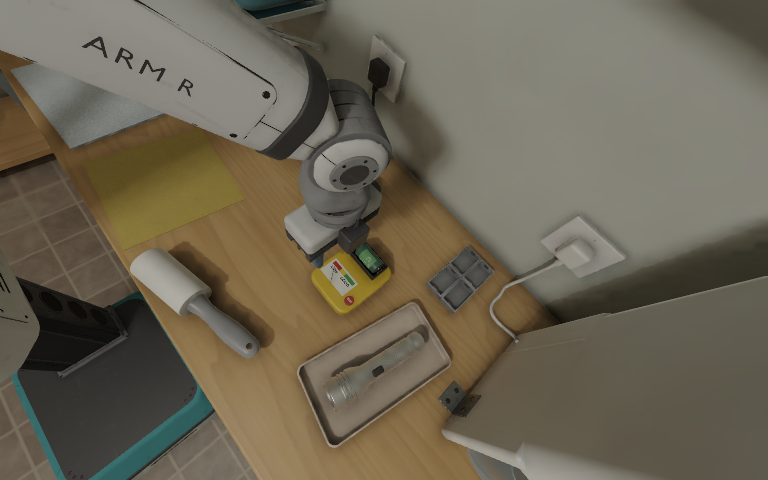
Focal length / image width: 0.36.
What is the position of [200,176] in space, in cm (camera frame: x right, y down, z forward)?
(-34.5, -11.9, 55.7)

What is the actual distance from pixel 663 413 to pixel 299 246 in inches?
13.31

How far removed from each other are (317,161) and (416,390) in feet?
1.266

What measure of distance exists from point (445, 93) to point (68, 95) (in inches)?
28.34

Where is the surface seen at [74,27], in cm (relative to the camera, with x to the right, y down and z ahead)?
(-11.4, -7.8, 10.9)

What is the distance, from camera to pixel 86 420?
0.833 metres

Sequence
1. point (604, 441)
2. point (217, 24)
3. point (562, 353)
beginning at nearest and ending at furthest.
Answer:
point (217, 24) < point (604, 441) < point (562, 353)

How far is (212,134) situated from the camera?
1.983 feet

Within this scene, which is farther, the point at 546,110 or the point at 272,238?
the point at 272,238

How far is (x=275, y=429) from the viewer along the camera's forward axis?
41.1cm

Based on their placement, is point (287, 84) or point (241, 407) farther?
point (241, 407)

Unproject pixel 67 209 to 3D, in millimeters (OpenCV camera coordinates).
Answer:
(-1423, -137, 1332)

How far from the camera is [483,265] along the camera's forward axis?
1.924ft

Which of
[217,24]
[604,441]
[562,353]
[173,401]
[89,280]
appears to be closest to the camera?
[217,24]

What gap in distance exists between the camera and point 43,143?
1299 mm

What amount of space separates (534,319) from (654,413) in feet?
1.213

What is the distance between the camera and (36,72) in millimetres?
582

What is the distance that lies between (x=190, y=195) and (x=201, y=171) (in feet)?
0.182

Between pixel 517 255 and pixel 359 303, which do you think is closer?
pixel 359 303

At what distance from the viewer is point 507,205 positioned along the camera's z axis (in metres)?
0.514

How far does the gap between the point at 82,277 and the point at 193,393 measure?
80.1 centimetres

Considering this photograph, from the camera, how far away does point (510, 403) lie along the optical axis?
0.359 meters

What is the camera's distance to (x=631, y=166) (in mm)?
349
